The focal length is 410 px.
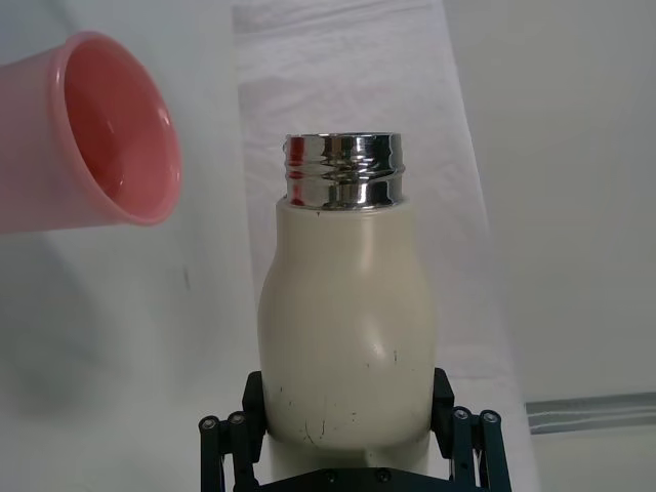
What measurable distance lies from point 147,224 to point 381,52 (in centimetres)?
55.1

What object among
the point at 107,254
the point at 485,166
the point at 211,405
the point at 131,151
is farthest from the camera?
the point at 485,166

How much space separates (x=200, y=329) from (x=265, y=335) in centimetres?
23.1

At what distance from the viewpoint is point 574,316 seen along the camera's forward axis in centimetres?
72.1

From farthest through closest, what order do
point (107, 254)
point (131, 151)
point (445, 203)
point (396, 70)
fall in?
1. point (396, 70)
2. point (445, 203)
3. point (107, 254)
4. point (131, 151)

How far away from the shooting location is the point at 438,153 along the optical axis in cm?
55.8

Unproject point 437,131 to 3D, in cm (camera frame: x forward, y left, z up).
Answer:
(56.4, -14.8, 16.9)

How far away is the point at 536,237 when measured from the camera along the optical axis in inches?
29.79

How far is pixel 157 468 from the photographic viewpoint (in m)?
0.260

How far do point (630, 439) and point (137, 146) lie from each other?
84.7 centimetres

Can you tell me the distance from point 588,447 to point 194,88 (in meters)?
0.805

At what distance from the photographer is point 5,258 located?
0.180 meters

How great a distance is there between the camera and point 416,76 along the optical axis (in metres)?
0.583

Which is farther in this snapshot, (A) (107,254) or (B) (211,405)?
(B) (211,405)

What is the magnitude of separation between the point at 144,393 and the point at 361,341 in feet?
0.651

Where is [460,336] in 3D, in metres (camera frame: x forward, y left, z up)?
(0.512, -0.164, -0.107)

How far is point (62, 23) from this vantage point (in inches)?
9.35

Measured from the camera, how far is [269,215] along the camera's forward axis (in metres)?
0.579

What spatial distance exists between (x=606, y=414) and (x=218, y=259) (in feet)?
2.282

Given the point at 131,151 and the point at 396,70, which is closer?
the point at 131,151

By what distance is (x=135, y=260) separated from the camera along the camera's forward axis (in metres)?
0.273

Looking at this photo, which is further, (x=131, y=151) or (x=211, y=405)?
(x=211, y=405)

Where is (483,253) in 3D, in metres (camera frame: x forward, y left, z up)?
(0.527, -0.199, -0.002)
